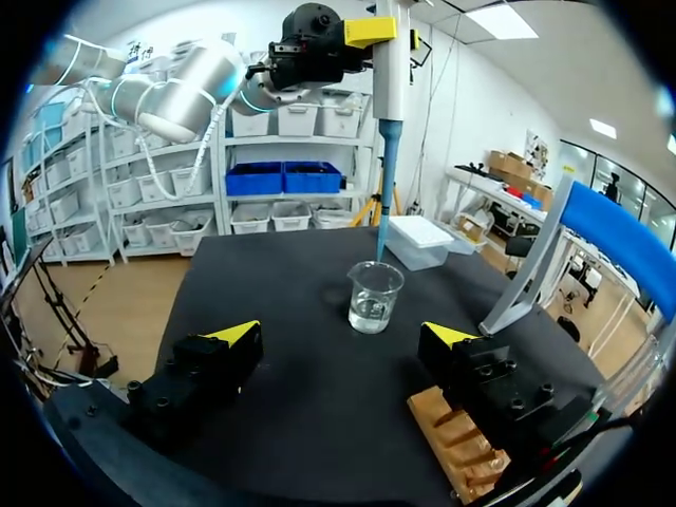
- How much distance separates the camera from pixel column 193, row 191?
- 1.40 m
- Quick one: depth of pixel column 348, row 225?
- 1.85 m
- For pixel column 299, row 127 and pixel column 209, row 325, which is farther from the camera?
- pixel column 299, row 127
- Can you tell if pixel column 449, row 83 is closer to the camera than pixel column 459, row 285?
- no
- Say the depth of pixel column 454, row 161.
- 2.49 m
